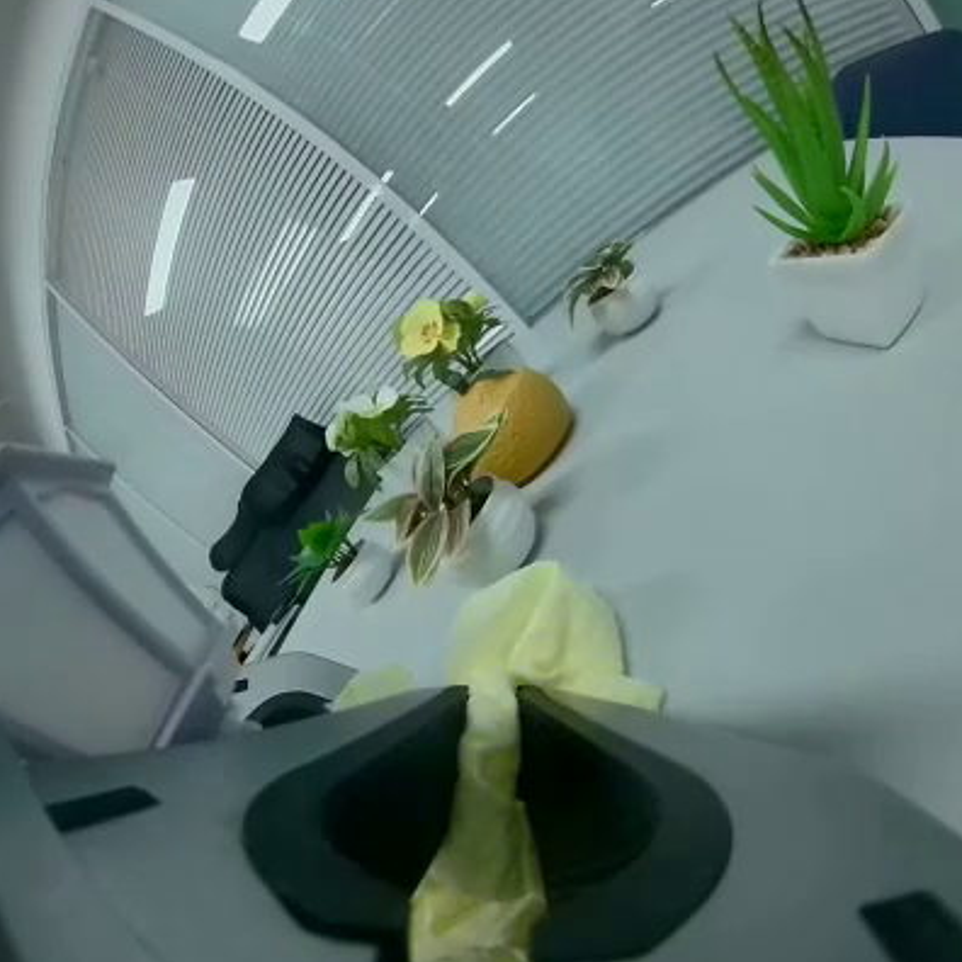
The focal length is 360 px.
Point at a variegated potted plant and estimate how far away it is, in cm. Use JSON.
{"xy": [460, 521], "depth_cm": 17.1}
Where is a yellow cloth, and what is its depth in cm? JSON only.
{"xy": [540, 627], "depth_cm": 11.9}
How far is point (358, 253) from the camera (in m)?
0.688
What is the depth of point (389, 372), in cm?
88.3
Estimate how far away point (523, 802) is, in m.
0.097
